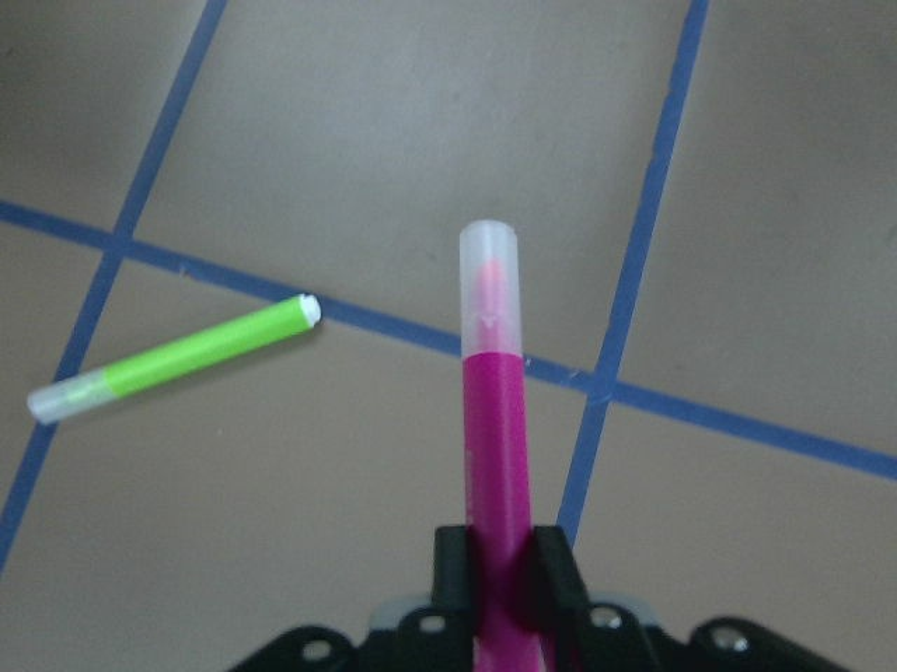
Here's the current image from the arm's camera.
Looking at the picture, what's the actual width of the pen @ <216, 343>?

1.6 centimetres

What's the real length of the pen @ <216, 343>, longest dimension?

13.3 centimetres

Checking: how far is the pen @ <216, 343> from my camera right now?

29.0 centimetres

